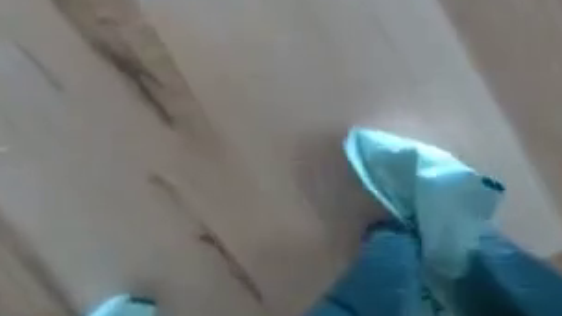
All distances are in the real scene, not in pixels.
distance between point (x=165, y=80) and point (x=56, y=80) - 0.02 meters
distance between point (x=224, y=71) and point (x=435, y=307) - 0.06 meters
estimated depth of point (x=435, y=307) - 0.10 meters
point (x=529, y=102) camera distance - 0.10 meters
